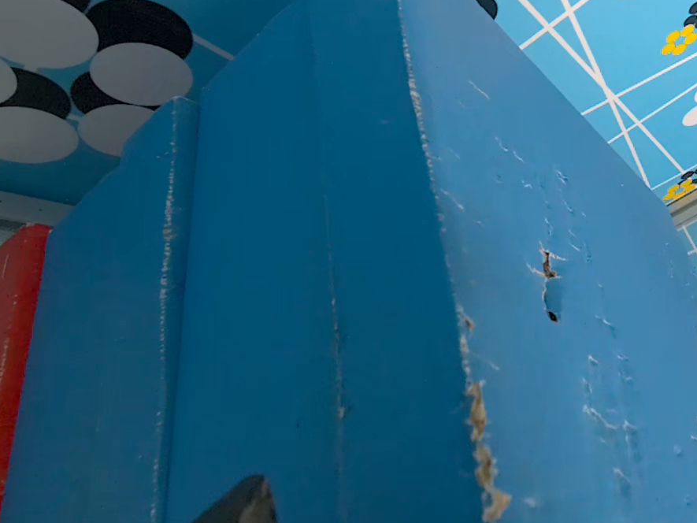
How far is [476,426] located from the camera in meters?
0.11

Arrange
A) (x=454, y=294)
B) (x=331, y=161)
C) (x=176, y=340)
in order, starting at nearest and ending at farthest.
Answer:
(x=454, y=294)
(x=331, y=161)
(x=176, y=340)

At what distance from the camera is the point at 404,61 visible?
0.502 ft

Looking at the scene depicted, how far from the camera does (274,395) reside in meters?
0.16

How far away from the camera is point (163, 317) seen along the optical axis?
211 millimetres

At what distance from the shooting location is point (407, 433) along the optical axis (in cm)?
12.0

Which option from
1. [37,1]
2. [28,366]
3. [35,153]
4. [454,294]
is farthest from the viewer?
[35,153]

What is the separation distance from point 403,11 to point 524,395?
0.11 meters

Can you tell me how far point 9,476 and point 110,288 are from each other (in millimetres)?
83

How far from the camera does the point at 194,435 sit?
185 millimetres

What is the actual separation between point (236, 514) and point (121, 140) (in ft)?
1.28

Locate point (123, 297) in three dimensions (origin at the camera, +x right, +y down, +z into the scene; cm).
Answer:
(-7.8, 1.1, 23.8)

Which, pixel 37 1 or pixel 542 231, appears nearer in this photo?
pixel 542 231

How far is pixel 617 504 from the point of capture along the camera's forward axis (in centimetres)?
13.0

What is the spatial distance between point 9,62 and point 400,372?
352 mm

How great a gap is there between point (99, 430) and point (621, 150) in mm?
559

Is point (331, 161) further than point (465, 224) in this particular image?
Yes

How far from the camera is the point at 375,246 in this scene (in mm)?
142

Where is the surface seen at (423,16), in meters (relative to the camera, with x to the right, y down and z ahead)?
(0.024, -0.077, 0.172)

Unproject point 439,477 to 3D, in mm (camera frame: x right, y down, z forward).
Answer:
(19, 41, 111)

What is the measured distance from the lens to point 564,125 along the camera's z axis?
0.25 meters

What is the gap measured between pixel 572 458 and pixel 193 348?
0.13 metres
